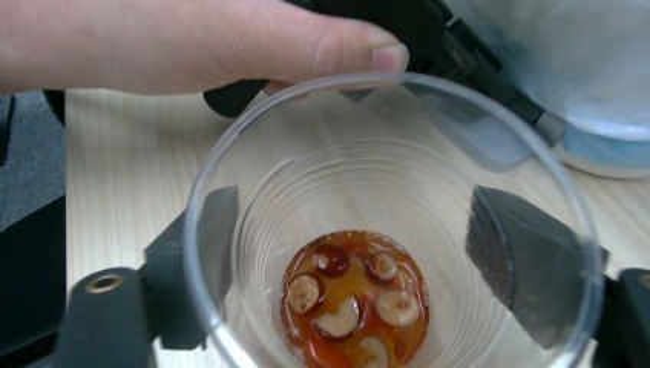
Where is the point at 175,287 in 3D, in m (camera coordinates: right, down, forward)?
(-0.030, 0.021, 0.067)

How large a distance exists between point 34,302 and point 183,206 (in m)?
0.140

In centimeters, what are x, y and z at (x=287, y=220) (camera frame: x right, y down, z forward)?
(-1.8, 1.7, 16.0)

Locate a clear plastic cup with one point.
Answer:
(384, 154)

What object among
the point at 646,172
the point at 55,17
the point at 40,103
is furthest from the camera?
the point at 40,103

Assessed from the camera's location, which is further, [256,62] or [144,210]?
[144,210]

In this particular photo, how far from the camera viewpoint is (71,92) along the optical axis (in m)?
0.211

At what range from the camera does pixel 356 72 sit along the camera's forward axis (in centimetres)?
11.1

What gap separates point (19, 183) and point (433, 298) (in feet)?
3.935

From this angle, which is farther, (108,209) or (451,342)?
(108,209)

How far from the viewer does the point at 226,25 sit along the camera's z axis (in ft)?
0.333

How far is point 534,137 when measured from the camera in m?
0.170

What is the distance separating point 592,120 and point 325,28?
0.407 ft

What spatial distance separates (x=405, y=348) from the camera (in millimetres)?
113

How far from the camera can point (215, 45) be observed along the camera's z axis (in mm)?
104

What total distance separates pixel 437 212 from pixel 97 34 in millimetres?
153

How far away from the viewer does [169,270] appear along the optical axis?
0.220 ft

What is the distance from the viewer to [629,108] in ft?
0.430
